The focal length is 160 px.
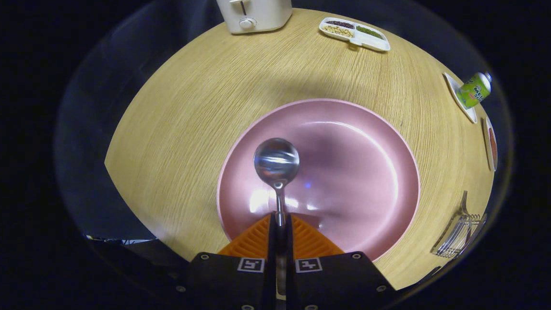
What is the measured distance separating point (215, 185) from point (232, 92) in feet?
0.482

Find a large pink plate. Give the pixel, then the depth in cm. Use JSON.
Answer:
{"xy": [355, 167], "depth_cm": 15.4}

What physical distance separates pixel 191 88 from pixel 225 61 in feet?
0.267

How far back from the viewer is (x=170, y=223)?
0.572 feet

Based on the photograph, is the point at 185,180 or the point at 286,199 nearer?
the point at 286,199

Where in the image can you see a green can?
[475,89]

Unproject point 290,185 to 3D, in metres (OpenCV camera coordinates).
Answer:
(0.015, 0.037, 0.159)

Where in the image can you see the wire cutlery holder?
(456, 236)

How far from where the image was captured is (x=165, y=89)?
0.228 meters

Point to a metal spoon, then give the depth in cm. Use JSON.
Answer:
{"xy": [276, 162], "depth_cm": 14.1}

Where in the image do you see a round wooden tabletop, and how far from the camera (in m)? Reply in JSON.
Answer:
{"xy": [187, 119], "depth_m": 0.202}

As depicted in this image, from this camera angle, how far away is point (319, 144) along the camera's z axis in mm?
162

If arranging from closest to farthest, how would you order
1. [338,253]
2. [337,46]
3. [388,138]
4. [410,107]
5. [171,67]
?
[338,253]
[388,138]
[410,107]
[337,46]
[171,67]

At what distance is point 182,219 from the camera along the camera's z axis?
0.174 metres

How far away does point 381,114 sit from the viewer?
0.560 feet

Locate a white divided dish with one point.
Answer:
(355, 34)

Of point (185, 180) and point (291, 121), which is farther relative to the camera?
point (185, 180)

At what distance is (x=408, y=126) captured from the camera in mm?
161

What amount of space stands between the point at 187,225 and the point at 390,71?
1.415 feet

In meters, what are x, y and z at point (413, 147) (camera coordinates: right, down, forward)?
(0.189, -0.012, 0.154)

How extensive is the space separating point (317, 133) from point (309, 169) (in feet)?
0.148

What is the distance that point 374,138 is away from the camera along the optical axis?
0.153 metres

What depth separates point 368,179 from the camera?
14.9 centimetres
